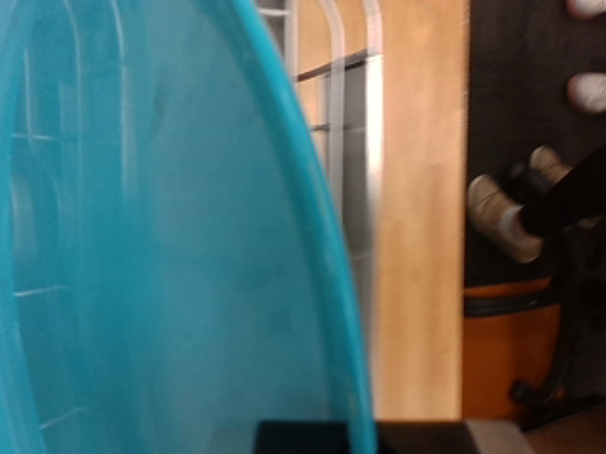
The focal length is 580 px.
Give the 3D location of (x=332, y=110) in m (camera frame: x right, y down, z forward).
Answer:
(0.012, -0.070, 0.349)

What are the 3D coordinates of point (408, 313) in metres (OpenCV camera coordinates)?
(0.082, 0.075, 0.498)

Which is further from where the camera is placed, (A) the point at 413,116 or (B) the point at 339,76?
(A) the point at 413,116

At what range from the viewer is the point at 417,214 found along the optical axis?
494 mm

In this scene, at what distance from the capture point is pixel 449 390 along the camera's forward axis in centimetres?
52.7

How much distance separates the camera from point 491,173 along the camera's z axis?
148.4 cm

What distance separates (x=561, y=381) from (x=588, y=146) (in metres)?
0.653

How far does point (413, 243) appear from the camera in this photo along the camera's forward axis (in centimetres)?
49.5

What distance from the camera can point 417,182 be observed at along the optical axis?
492 mm

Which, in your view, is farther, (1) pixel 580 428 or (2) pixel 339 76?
(1) pixel 580 428

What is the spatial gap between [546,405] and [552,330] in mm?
203

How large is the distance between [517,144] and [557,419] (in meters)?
0.730

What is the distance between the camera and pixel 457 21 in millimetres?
493

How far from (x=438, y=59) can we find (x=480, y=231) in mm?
1048

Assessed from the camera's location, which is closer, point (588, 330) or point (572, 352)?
point (572, 352)

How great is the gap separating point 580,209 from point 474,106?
401mm

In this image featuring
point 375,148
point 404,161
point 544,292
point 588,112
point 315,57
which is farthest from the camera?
point 588,112

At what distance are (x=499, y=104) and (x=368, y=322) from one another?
1257 millimetres

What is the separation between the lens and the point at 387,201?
479 mm

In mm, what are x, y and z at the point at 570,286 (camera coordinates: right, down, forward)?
(643, 151, 1453)

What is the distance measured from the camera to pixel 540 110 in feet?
5.076

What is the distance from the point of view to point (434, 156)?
49.8 centimetres

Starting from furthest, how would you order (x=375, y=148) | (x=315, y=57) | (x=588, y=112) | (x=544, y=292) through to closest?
(x=588, y=112) > (x=544, y=292) > (x=315, y=57) > (x=375, y=148)
